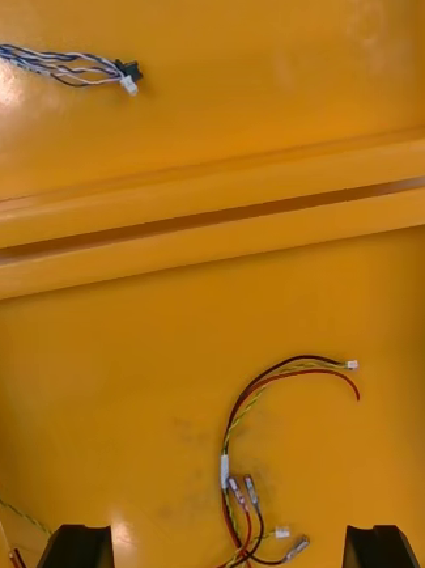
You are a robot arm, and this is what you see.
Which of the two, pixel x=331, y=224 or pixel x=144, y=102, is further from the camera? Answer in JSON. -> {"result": "pixel x=144, y=102"}
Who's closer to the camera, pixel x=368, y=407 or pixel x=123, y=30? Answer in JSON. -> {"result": "pixel x=123, y=30"}
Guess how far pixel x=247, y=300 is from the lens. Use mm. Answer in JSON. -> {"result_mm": 287}
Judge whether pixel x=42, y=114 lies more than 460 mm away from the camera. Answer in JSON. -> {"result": false}
